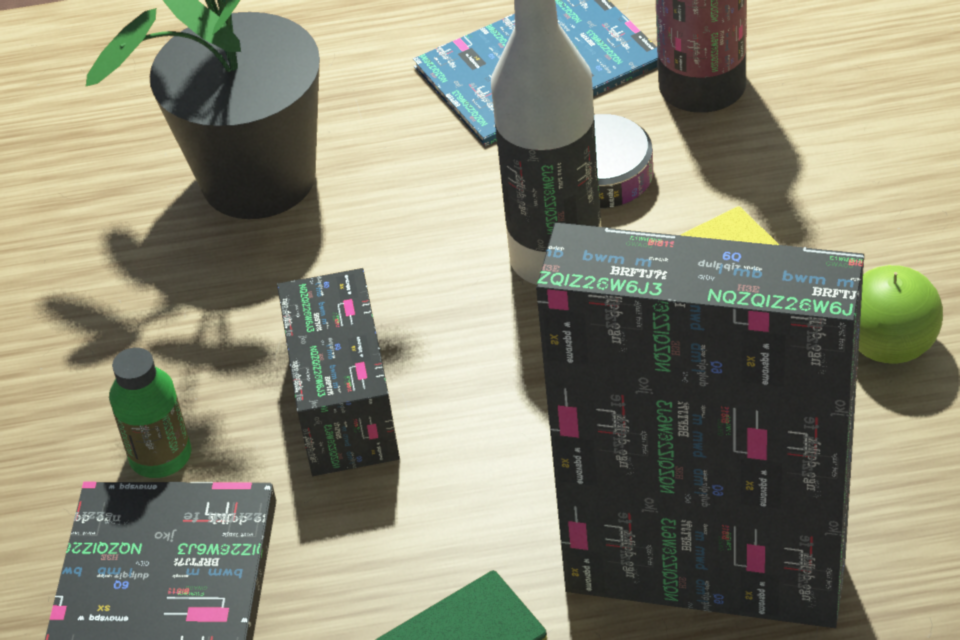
The estimated depth of the box at x=701, y=418 from the camera is 139 centimeters.
Relative to the camera, the bottle at x=148, y=415 sits at a depth of 162 centimeters.
Straight-line distance, the bottle at x=148, y=415 to the box at x=701, y=418: 44 centimeters.
Along the camera's viewing axis, the surface at x=165, y=511 is 162 centimeters out.
The range from the camera to the surface at x=539, y=419 is 168 centimeters.
The camera's distance to the surface at x=257, y=53 comes out to 180 centimeters.
The camera is separated from the surface at x=135, y=361 by 161 centimeters.
Of the surface at x=609, y=480 and the surface at x=306, y=61, nearest the camera position is the surface at x=609, y=480.
